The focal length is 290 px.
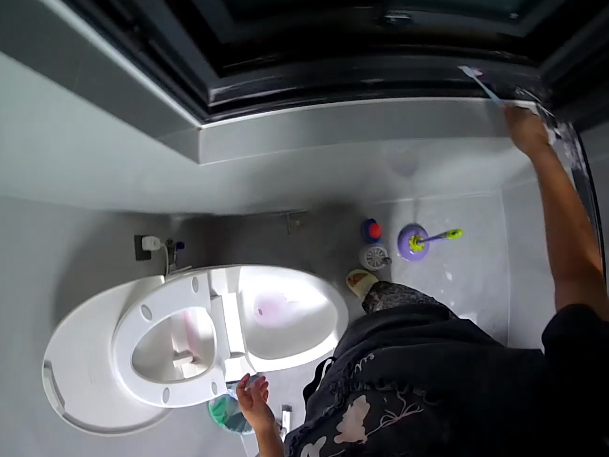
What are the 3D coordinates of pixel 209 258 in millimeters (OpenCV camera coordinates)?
(-453, 141, 1321)

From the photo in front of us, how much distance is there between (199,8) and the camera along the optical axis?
316 mm

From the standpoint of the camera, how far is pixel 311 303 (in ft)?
3.861

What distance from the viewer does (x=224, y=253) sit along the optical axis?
1.355 m

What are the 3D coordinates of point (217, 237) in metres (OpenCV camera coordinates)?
(-0.407, 0.041, 1.316)

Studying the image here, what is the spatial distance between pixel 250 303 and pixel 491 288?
1.181 meters

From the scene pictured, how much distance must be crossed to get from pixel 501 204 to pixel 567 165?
38.11 inches

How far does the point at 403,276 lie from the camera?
1.307 metres

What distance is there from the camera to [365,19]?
388mm

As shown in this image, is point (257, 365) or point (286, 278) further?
point (286, 278)

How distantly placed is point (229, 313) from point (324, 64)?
0.816 metres

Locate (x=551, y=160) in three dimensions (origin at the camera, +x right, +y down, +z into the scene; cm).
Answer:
(34.8, -9.7, 29.2)

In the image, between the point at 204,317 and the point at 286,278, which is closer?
the point at 204,317

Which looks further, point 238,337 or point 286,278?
point 286,278

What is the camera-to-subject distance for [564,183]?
0.272m

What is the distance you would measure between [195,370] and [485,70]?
1.141 metres

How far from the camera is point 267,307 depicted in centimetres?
115.6

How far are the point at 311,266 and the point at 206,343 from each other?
0.631 m

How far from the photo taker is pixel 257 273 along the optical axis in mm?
1148

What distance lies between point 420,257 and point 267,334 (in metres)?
0.781

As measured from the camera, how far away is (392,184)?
1.247 metres
